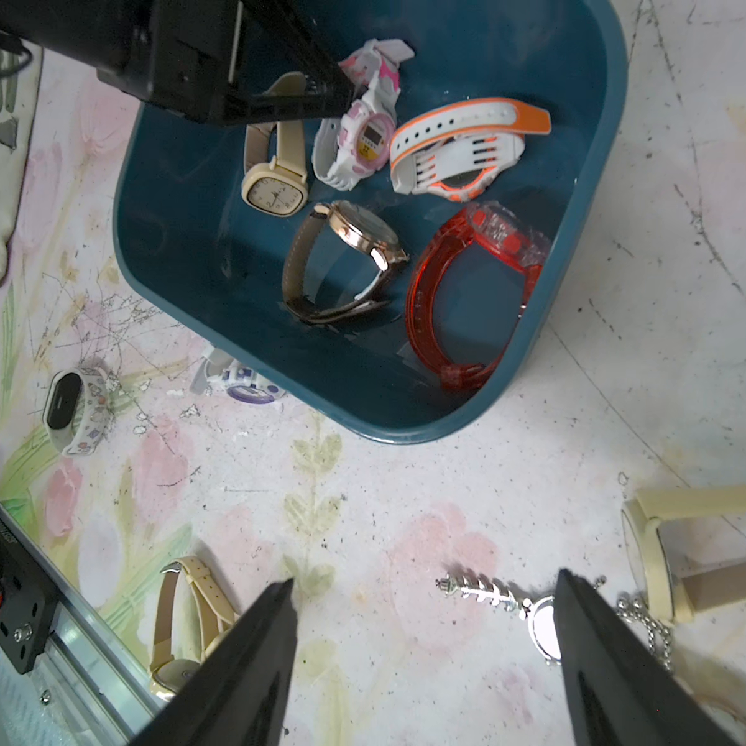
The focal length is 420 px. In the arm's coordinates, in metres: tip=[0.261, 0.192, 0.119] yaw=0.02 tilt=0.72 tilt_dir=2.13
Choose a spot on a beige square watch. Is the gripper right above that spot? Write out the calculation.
Beige square watch: at (274, 189)
Going straight down, the gripper lands at: (517, 516)
Offset right in the picture ≈ -0.126 m
Offset up in the picture ≈ 0.159 m
Picture right, in the arm's axes = (cos(yaw), sin(yaw)) = (cos(0.02), sin(0.02)) = (1.000, 0.020)
Picture up, in the arm's axes = (-sin(yaw), cos(yaw)) = (-0.020, 1.000)
Move = offset right · picture right + offset up · picture up = -0.126 · (1.000, 0.020) + 0.159 · (-0.020, 1.000) = (-0.129, 0.156) m
Target = tip + move = (0.261, 0.192) + (-0.129, 0.156) = (0.132, 0.348) m
Distance to move = √((-0.129)² + 0.156²) = 0.202 m
Lined up (within 0.02 m)? 0.202 ≥ 0.02, so no
